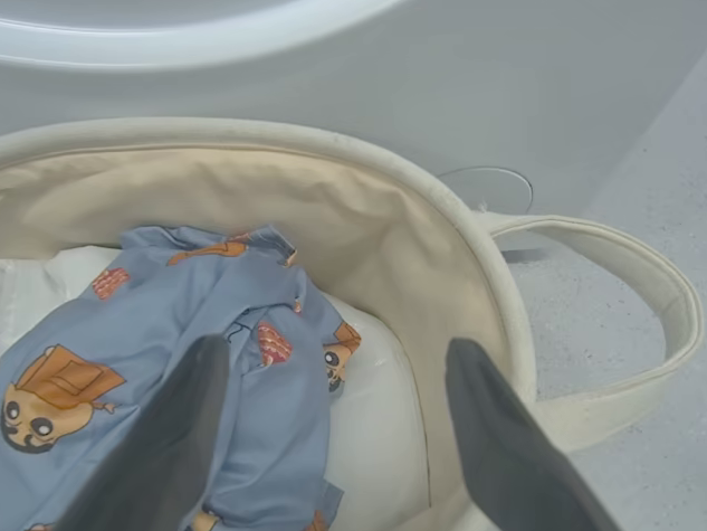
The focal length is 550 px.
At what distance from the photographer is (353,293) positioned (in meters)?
0.36

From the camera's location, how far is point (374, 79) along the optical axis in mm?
285

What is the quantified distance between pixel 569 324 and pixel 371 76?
0.946ft

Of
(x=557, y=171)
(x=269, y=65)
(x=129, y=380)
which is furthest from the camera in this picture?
(x=557, y=171)

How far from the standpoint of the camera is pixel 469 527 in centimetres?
18.4

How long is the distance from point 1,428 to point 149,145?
0.15m

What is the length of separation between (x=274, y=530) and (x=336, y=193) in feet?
0.55

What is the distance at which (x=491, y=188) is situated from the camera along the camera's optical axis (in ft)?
1.25

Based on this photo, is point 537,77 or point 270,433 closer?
point 270,433

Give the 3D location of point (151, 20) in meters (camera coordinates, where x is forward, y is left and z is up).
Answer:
(0.261, 0.095, 0.114)

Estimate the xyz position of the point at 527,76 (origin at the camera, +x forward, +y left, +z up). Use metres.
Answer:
(0.297, -0.091, 0.099)

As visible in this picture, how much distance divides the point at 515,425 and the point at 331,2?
0.23 meters

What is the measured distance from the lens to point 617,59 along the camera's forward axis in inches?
11.57

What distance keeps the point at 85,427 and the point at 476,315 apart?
0.560 ft

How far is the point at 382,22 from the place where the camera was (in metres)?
0.26

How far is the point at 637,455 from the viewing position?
1.365 ft

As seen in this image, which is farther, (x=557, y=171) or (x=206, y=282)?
(x=557, y=171)

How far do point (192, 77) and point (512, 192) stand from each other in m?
0.23

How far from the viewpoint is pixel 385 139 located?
32.4 cm

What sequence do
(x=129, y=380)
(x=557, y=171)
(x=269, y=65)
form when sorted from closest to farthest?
1. (x=129, y=380)
2. (x=269, y=65)
3. (x=557, y=171)

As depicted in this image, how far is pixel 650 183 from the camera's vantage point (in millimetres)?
558

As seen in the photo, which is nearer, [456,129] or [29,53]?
[29,53]

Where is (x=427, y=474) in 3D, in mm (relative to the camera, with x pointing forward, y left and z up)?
(294, -39, -113)
